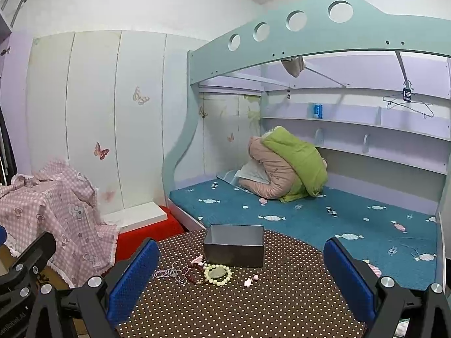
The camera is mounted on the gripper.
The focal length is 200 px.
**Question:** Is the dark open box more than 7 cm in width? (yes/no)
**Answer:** Yes

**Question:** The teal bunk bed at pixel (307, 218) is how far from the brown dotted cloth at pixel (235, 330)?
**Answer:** 106.6 cm

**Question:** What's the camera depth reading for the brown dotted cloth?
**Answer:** 29.2 cm

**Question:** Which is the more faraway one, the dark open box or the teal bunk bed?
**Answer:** The teal bunk bed

